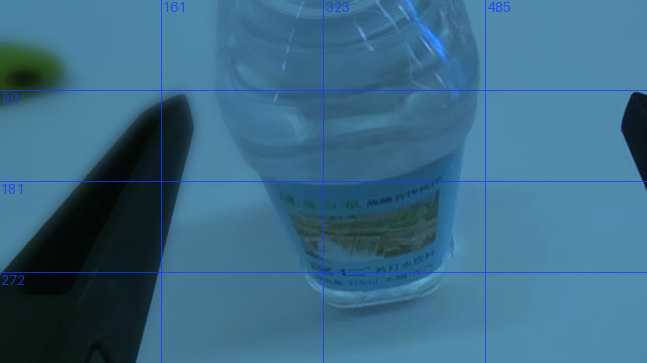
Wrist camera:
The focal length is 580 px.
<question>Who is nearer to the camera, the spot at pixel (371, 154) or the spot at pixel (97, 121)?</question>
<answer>the spot at pixel (371, 154)</answer>
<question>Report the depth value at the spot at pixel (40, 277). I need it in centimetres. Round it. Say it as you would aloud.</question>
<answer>eight centimetres</answer>
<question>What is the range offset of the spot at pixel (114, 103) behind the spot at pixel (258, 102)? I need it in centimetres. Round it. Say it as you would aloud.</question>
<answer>seventeen centimetres</answer>
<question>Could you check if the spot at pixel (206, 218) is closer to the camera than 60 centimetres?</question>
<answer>yes</answer>
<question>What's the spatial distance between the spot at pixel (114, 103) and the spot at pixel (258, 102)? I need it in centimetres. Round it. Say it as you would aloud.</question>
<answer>twenty centimetres</answer>
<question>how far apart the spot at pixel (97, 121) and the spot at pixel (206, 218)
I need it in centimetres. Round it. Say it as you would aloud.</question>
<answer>eight centimetres</answer>
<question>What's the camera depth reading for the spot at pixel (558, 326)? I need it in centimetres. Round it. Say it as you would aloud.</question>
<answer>twenty-one centimetres</answer>
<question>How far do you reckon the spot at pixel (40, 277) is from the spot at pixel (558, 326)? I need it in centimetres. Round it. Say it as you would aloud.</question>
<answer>nineteen centimetres</answer>
